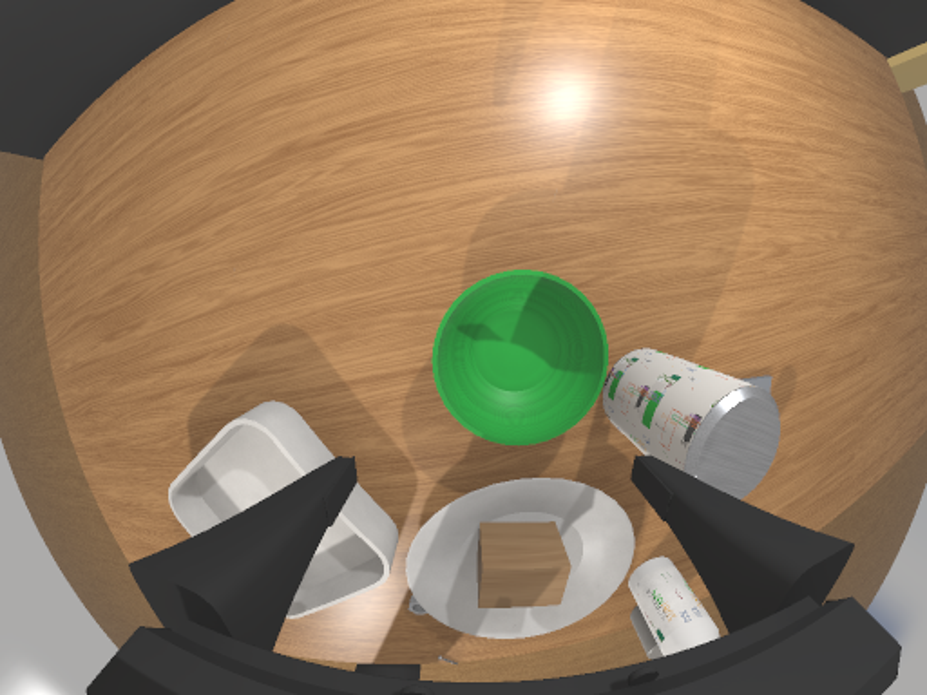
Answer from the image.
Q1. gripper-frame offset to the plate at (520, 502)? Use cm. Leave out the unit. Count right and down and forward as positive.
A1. [+2.8, +9.3, +12.0]

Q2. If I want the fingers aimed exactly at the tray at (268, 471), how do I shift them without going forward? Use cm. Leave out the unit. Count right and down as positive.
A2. [-18.0, +8.1]

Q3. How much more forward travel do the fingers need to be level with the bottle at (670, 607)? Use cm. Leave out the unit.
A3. 6.7

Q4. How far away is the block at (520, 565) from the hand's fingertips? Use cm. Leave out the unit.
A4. 13.8

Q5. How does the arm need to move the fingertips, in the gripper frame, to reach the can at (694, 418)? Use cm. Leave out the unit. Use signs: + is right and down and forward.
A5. [+9.3, -1.0, +2.0]

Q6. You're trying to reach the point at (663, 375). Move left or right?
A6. right

